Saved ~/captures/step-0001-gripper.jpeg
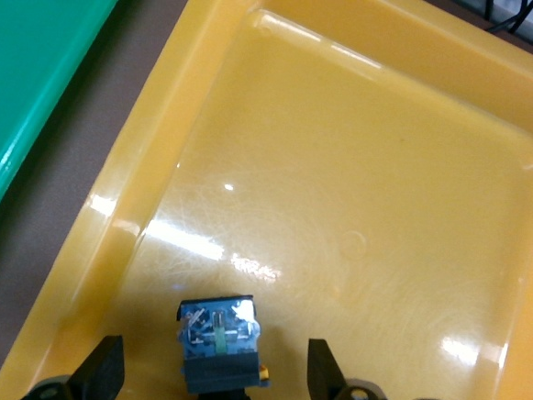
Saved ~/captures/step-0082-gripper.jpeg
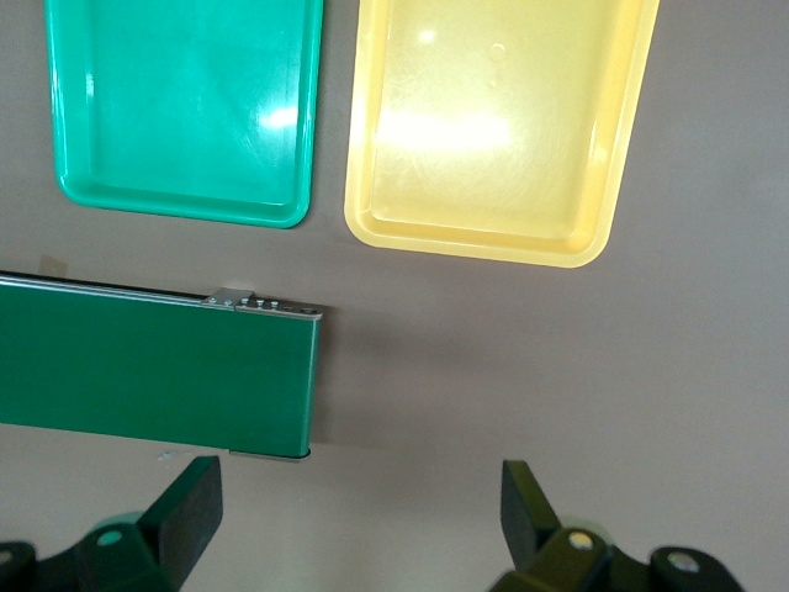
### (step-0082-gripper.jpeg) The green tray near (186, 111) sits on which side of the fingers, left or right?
left

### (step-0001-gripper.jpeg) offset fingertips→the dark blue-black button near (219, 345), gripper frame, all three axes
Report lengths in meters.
right by 0.001 meters, up by 0.006 meters, back by 0.008 meters

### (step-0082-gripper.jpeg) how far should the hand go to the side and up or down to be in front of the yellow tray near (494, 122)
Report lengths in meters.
right by 0.110 meters, up by 0.197 meters

